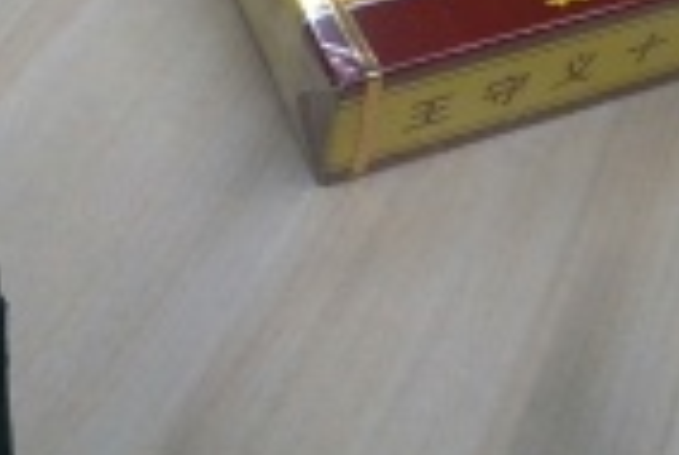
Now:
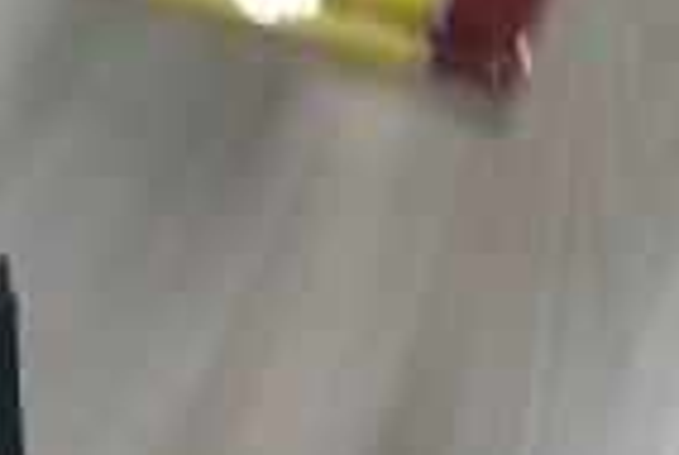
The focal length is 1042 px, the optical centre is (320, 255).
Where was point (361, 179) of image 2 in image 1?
hidden
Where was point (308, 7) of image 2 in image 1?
moved
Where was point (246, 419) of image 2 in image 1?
[326, 338]
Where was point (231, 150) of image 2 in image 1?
out of view
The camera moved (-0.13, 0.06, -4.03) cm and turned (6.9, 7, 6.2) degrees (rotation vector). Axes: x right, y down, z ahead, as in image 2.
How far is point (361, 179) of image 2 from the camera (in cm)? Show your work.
Same point in image 1: hidden, so can't triangulate
Estimated depth ≈ 20.9 cm
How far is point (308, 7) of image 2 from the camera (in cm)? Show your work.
Same point in image 1: it moved, so can't triangulate
Estimated depth ≈ 15.5 cm
